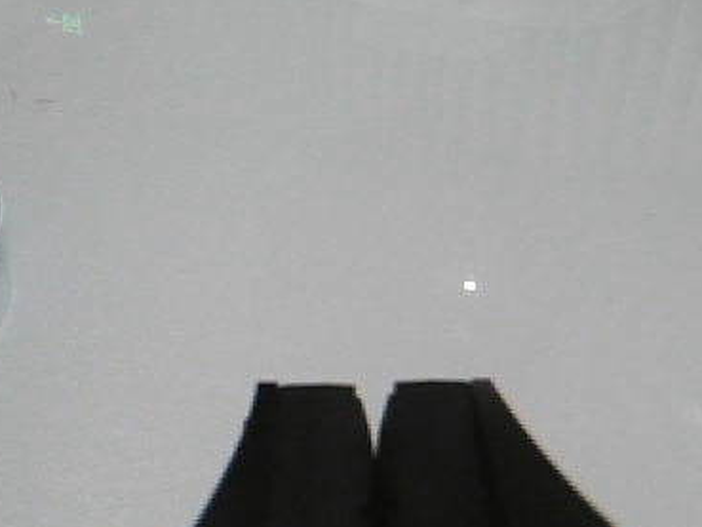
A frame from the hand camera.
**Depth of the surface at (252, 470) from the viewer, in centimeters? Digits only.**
9.5

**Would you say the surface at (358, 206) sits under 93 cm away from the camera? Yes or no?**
yes

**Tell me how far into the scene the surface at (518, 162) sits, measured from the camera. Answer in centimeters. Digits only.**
51.8

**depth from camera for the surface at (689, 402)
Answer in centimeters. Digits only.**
36.6

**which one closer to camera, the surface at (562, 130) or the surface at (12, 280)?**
surface at (12, 280)

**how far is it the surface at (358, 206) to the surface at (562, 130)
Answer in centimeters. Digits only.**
15.7

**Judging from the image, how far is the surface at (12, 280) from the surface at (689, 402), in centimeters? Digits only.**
28.3

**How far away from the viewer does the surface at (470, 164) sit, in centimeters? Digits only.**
51.3

